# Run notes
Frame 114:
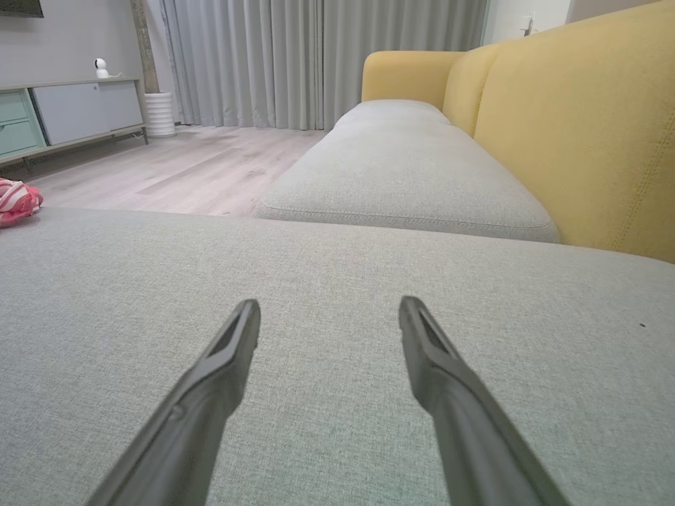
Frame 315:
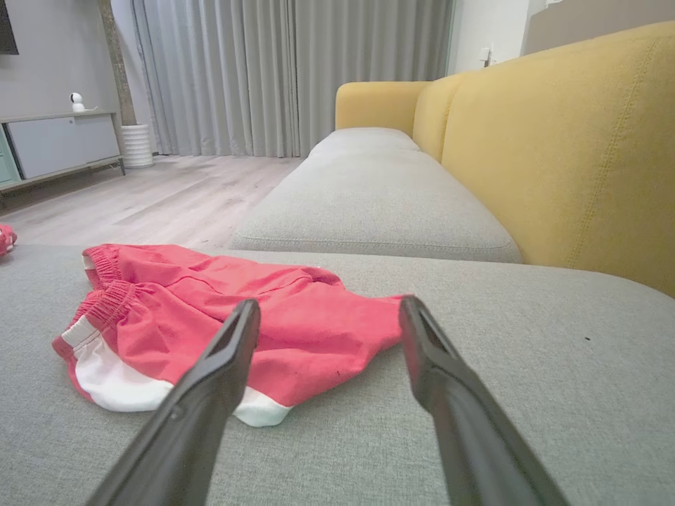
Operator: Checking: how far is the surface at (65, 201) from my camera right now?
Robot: The camera is separated from the surface at (65, 201) by 215.4 centimetres.
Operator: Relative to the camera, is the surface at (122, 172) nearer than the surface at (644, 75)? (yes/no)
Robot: no
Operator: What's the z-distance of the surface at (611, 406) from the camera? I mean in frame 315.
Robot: Measured from the camera, the surface at (611, 406) is 22.7 centimetres away.
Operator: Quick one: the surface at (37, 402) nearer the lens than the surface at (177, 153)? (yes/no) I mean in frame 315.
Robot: yes
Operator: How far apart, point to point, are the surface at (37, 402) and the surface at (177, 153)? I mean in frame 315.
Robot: The distance of the surface at (37, 402) from the surface at (177, 153) is about 422.7 centimetres.
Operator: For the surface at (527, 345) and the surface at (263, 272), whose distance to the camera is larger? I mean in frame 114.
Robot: Depth comparison of the surface at (527, 345) and the surface at (263, 272): the farther is the surface at (263, 272).
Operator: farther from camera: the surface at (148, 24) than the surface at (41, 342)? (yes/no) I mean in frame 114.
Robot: yes
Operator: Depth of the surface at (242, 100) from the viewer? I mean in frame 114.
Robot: The estimated depth of the surface at (242, 100) from the camera is 373.8 centimetres.
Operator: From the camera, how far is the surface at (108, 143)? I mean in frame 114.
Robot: The surface at (108, 143) has a depth from the camera of 296.0 centimetres.
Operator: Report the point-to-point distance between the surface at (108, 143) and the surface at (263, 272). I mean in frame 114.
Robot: The actual distance between the surface at (108, 143) and the surface at (263, 272) is close to 340.7 centimetres.
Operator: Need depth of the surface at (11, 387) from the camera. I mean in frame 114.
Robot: The distance between the lens and the surface at (11, 387) is 19.5 centimetres.
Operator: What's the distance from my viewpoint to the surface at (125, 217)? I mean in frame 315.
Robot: Measured from the camera, the surface at (125, 217) is 183.6 centimetres away.
